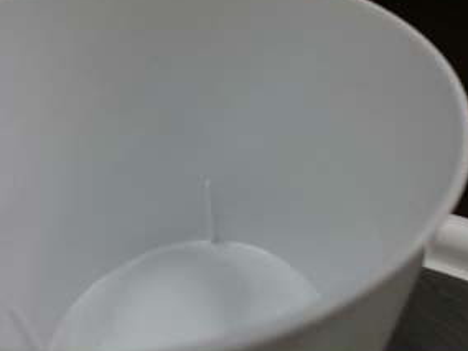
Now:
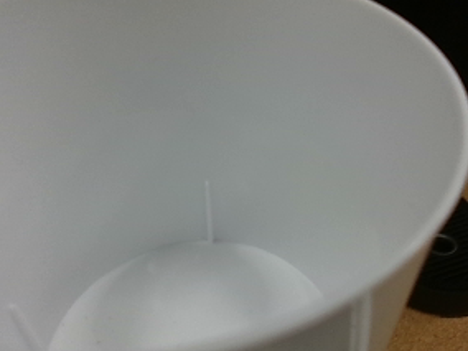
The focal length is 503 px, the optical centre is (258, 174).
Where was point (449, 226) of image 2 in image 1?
hidden
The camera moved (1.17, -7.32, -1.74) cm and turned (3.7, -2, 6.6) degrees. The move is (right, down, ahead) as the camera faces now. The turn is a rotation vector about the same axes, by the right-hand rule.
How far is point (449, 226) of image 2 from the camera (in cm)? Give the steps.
Same point in image 1: hidden, so can't triangulate
Depth by eye ≈ 48.3 cm
